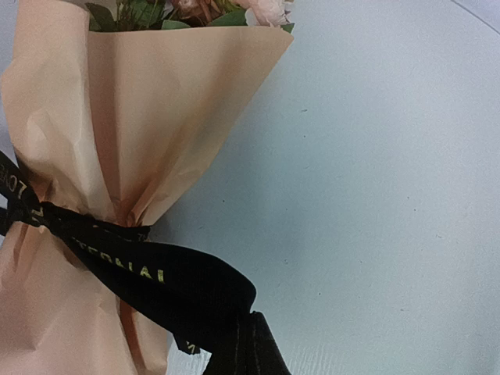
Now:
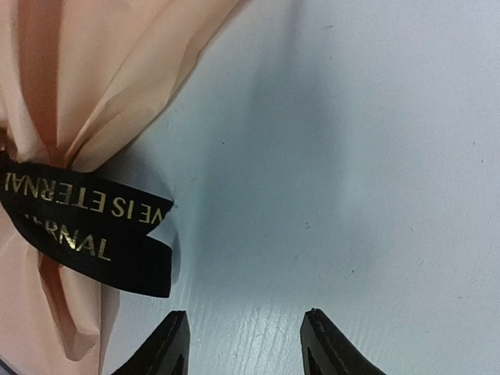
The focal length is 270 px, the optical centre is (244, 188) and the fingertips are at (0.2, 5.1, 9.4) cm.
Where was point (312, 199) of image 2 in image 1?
[286, 243]
